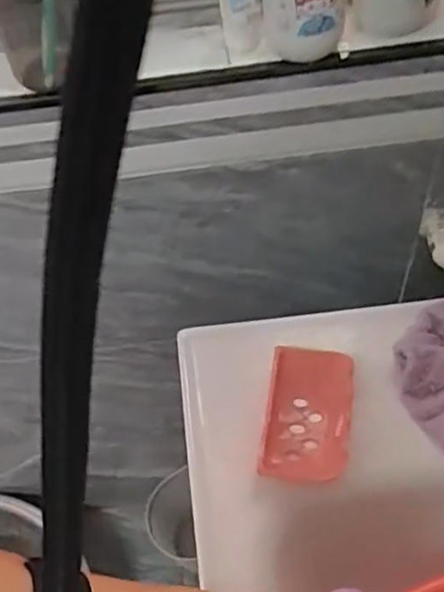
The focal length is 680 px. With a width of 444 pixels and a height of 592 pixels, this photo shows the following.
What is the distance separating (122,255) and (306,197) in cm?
22.8

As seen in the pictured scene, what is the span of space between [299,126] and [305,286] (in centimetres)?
27.3

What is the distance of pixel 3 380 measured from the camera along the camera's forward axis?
3.437 ft

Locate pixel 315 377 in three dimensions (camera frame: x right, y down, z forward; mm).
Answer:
(87, 76, 626)

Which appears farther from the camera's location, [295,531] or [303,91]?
[303,91]

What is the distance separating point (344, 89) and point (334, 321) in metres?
0.226

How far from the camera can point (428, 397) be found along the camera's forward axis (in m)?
0.608

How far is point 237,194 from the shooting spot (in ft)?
2.555

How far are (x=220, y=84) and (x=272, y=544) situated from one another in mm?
441

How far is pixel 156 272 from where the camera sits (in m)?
0.874

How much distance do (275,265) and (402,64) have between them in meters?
0.302

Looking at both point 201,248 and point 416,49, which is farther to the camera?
point 201,248

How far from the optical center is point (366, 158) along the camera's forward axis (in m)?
0.756

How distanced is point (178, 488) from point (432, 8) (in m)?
0.922

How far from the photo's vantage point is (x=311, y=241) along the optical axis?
2.849ft

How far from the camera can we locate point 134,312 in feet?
3.057

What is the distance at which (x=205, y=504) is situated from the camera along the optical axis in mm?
624

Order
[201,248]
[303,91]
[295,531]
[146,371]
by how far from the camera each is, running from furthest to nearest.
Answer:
[146,371] → [201,248] → [303,91] → [295,531]

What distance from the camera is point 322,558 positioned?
63.0 cm

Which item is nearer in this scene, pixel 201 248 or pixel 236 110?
pixel 236 110

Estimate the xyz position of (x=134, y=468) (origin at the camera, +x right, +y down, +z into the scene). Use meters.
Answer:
(-0.172, 0.338, 1.311)

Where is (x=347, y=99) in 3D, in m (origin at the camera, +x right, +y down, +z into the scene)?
(0.123, -0.191, 0.698)

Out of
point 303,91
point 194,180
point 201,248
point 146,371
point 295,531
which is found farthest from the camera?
point 146,371
